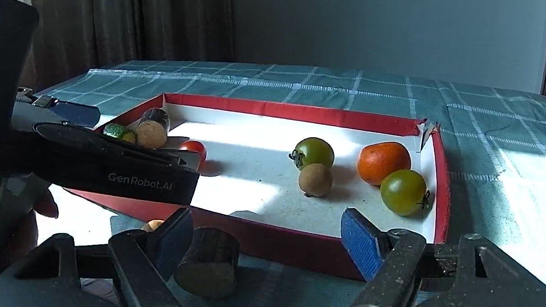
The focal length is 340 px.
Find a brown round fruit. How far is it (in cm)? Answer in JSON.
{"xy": [315, 178], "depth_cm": 26.2}
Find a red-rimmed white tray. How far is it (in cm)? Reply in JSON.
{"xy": [249, 194], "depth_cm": 27.6}
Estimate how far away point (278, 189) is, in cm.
28.3
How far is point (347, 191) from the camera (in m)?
0.275
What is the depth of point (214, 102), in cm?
40.1
